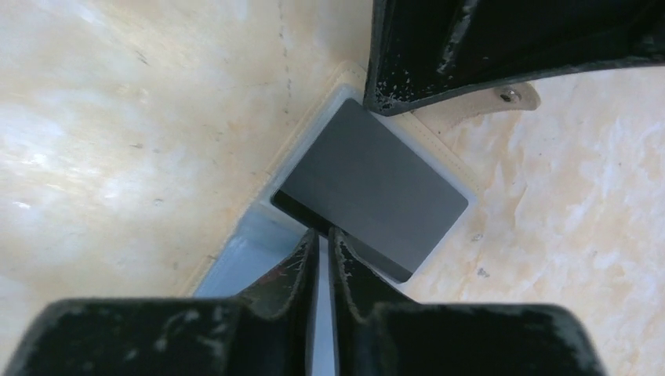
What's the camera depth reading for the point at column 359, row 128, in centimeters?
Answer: Around 14.9 cm
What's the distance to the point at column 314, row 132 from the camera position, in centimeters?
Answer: Around 14.4 cm
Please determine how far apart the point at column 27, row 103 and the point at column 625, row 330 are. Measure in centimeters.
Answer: Around 40.7 cm
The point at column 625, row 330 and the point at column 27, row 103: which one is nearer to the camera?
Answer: The point at column 27, row 103
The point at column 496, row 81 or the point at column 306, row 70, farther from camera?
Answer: The point at column 306, row 70
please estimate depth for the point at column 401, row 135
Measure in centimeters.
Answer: Around 15.9 cm
